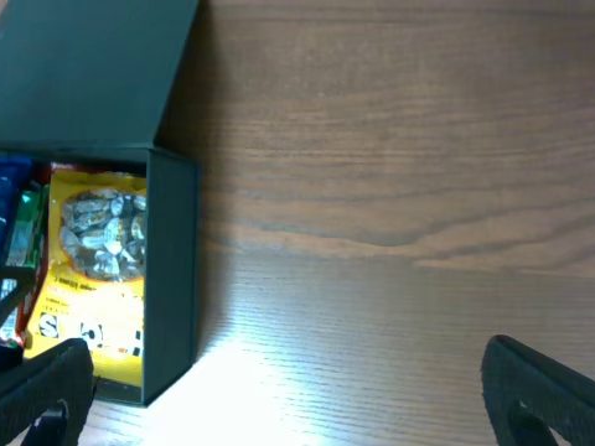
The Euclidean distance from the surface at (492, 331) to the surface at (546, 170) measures 0.126 m.
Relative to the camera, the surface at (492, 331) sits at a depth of 0.309 m.
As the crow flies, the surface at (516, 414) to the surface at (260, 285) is 0.266 m.
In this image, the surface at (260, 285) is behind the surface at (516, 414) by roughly 0.255 m.
